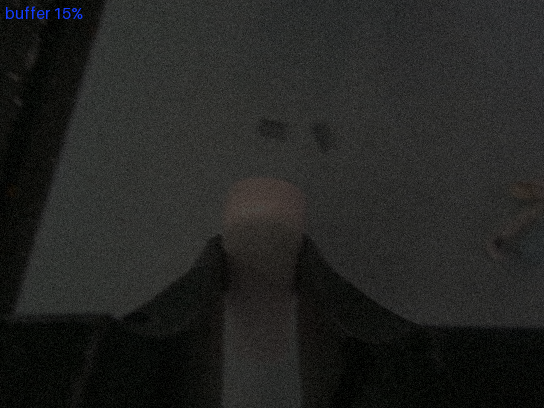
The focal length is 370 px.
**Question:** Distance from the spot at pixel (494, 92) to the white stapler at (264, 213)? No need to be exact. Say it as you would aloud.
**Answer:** Thirty-nine centimetres

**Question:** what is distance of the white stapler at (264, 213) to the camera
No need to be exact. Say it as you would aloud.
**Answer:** Twelve centimetres

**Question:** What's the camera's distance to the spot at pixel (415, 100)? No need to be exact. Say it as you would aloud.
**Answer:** Thirty-seven centimetres

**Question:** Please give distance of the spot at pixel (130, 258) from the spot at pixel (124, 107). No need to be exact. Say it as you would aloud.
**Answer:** Twelve centimetres

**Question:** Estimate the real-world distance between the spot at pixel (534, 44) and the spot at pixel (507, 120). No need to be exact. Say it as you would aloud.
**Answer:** Ten centimetres

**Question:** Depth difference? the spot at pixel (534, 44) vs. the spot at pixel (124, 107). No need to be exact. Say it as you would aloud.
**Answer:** Thirteen centimetres

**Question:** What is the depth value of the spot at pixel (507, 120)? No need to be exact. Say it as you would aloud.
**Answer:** Forty-one centimetres

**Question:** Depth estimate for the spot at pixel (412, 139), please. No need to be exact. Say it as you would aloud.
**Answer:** Thirty-seven centimetres

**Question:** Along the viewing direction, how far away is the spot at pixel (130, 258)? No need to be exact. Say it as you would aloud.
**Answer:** Twenty-nine centimetres

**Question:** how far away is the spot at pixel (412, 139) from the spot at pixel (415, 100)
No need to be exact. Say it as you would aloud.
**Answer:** Four centimetres

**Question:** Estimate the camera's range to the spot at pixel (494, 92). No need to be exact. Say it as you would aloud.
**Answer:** Forty centimetres

